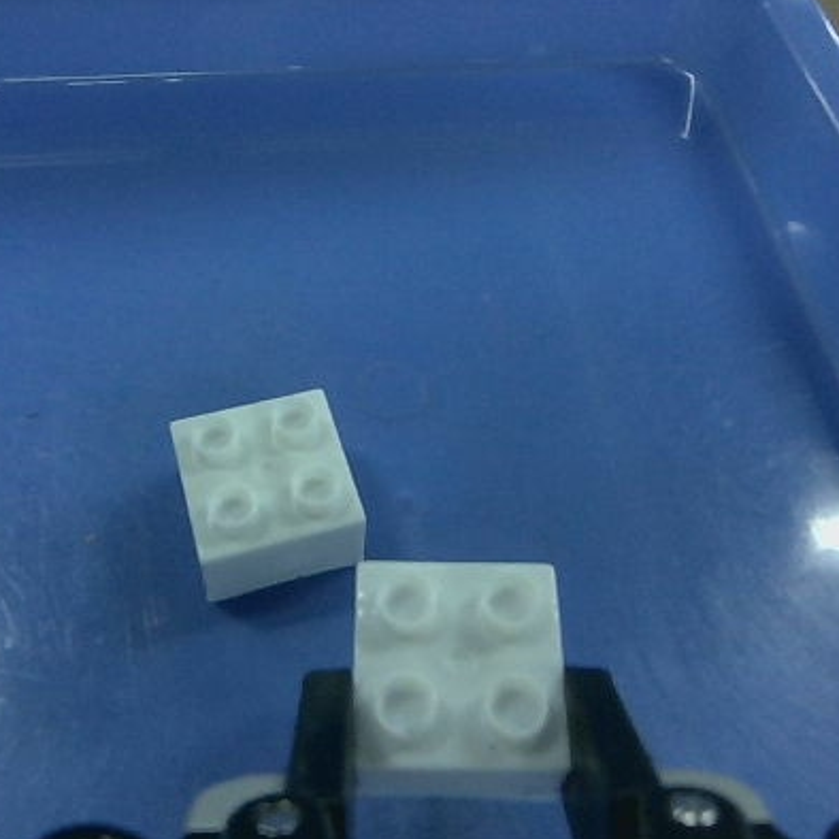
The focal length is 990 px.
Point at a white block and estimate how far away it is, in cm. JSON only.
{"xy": [277, 514], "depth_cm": 18.6}
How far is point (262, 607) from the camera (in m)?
0.197
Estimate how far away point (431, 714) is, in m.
0.144
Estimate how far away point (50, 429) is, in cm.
21.8
